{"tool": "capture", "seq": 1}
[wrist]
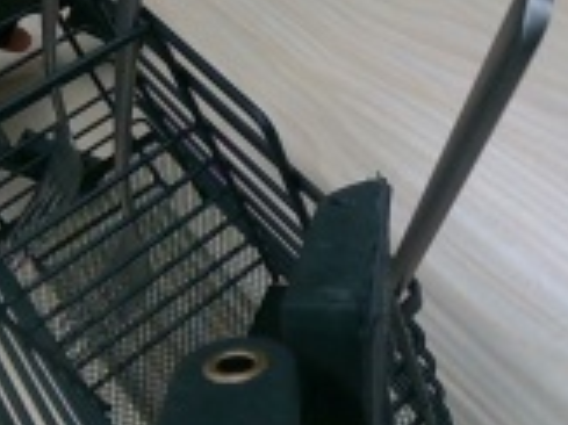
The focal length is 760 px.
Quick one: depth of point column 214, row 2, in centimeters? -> The estimated depth of point column 214, row 2 from the camera is 44.8 centimetres.
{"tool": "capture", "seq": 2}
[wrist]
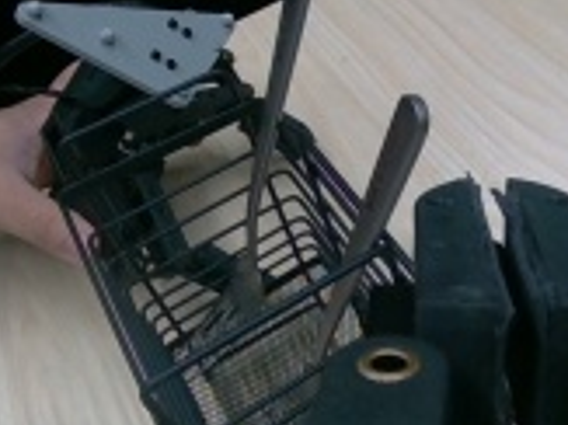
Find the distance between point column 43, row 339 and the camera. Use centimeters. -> Measured from the camera, point column 43, row 339 is 41.4 centimetres away.
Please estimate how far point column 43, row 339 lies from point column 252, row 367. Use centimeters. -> Taking depth into account, point column 43, row 339 and point column 252, row 367 are 11.7 centimetres apart.
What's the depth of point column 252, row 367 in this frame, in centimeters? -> From the viewpoint of this photo, point column 252, row 367 is 36.6 centimetres away.
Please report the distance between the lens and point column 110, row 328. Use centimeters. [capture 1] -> From where the picture was taken, point column 110, row 328 is about 32.5 centimetres away.
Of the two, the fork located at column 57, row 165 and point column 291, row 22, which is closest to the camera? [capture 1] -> Looking at the fork located at column 57, row 165 and point column 291, row 22, what sits nearer the lens is the fork located at column 57, row 165.
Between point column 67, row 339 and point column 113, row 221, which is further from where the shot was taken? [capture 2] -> Looking at point column 113, row 221 and point column 67, row 339, the one further back is point column 67, row 339.
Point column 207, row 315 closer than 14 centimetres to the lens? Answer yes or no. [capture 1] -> No.
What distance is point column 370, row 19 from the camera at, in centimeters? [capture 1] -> Seen from the camera, point column 370, row 19 lies at a depth of 40.4 centimetres.
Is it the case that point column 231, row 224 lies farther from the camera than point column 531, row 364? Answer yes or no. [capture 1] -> Yes.
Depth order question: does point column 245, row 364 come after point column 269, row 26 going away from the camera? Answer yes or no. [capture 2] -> No.
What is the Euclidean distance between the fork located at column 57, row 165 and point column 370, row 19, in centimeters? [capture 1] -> Going straight from the fork located at column 57, row 165 to point column 370, row 19 covers 17.7 centimetres.
